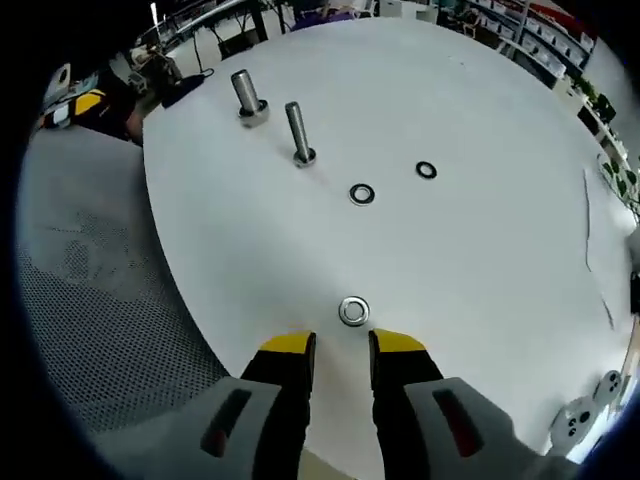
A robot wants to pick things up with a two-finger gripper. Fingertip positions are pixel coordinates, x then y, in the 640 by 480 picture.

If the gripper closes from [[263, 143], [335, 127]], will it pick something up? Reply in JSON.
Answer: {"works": true}

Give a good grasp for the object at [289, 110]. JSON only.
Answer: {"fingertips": [[282, 147], [312, 125]]}

